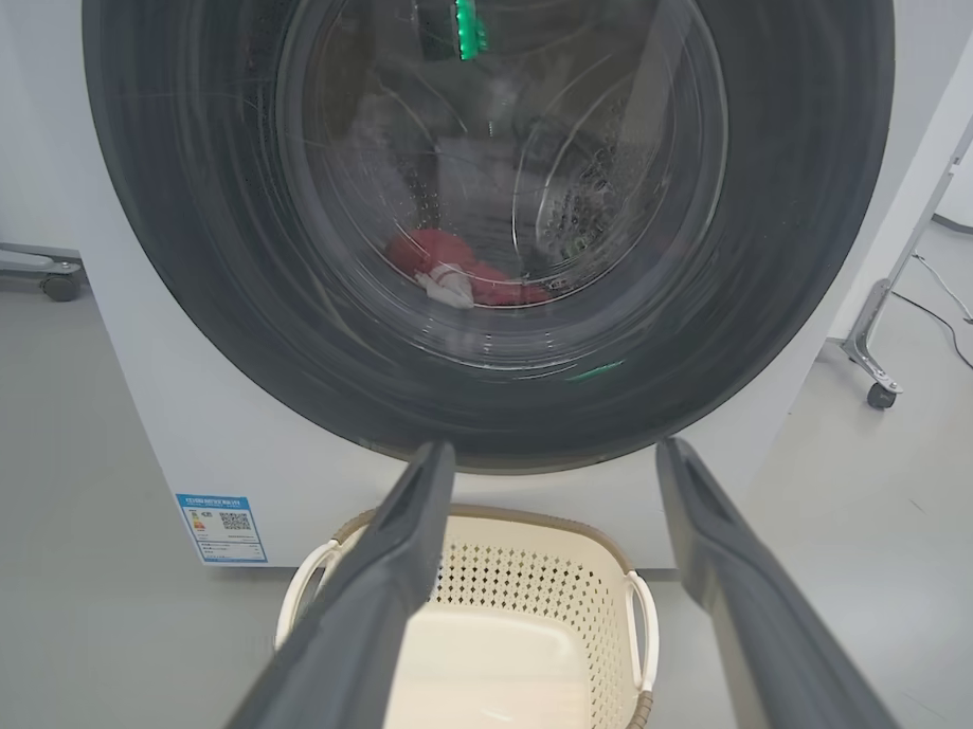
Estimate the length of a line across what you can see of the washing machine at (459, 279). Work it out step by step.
Real span ≈ 54.7 cm
Opposite edges: (89, 279), (833, 279)
Span in pixels = 833 − 89 = 744 px
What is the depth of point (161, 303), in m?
0.389
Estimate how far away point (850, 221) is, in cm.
34.2
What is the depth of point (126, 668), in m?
0.421
